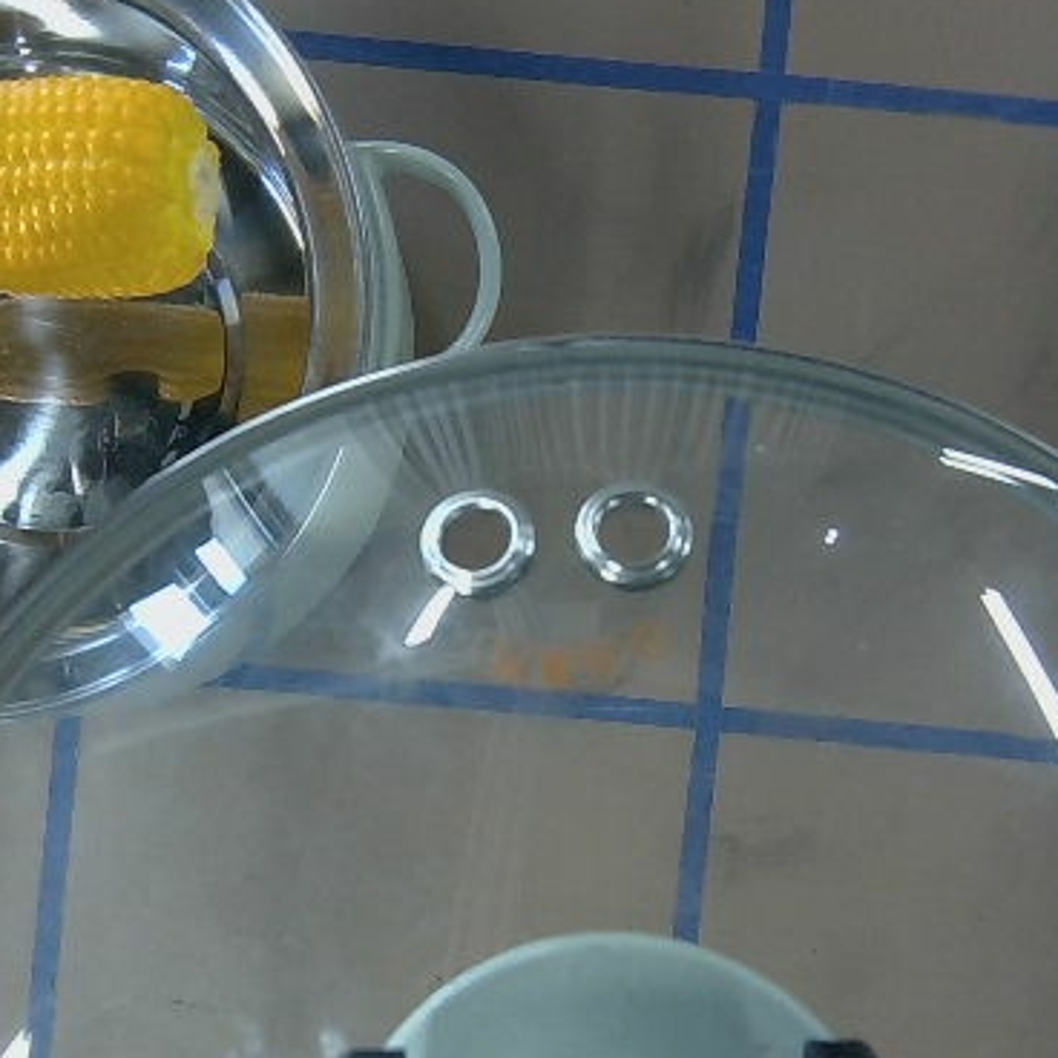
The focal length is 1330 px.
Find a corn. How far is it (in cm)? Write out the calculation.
Pixel: (44, 182)
Endpoints: (37, 79), (37, 294)
Size in the image = 294 − 79 = 215 px
Actual size ≈ 5.0 cm
Distance = focal length × actual size / size in the image = 1330 × 5.0 / 215 = 30.9 cm
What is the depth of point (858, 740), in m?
0.502
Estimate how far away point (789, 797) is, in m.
0.503
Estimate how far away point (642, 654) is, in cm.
49.8
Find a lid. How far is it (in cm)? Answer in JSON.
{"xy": [746, 654], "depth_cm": 49.6}
